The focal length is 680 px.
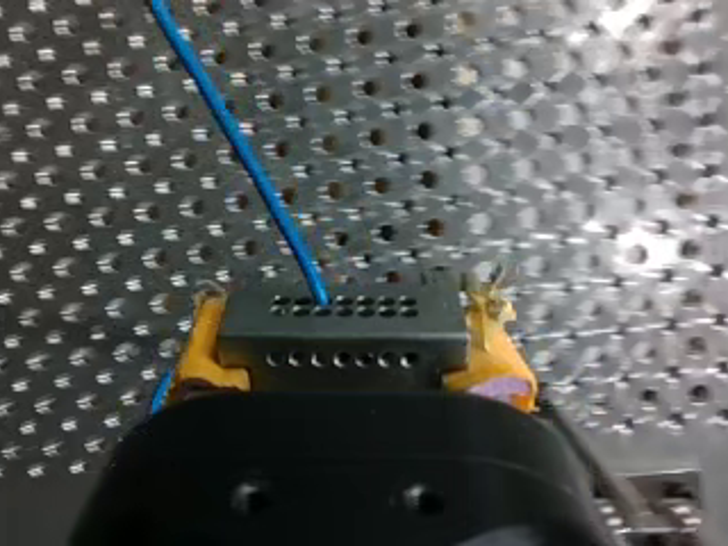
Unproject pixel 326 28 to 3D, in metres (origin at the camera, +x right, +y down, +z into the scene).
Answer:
(-0.015, -0.099, 0.277)

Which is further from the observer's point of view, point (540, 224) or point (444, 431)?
point (540, 224)

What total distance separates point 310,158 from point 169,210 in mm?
65

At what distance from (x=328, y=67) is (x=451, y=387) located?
0.193m

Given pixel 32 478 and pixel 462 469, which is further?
pixel 32 478

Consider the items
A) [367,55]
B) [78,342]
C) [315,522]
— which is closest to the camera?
[315,522]

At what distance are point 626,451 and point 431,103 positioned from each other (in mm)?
166

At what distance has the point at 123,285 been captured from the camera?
0.964 feet

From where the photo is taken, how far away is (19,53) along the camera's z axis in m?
0.284

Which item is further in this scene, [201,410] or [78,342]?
[78,342]

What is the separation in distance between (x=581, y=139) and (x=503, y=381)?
7.28 inches

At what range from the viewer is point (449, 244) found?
0.285 metres

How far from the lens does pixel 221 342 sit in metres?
0.119

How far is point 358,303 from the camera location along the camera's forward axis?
4.95 inches

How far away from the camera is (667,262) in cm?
28.1

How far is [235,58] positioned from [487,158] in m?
0.111

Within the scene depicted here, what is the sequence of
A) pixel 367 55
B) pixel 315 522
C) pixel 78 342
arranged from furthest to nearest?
pixel 78 342 > pixel 367 55 > pixel 315 522

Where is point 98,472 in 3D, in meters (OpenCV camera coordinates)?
(-0.119, 0.090, 0.303)

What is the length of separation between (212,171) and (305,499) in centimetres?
23.1

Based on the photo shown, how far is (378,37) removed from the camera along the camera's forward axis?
0.277m

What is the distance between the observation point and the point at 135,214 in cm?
29.0

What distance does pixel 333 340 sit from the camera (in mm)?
118

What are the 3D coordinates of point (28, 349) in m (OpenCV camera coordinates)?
(-0.150, 0.034, 0.299)
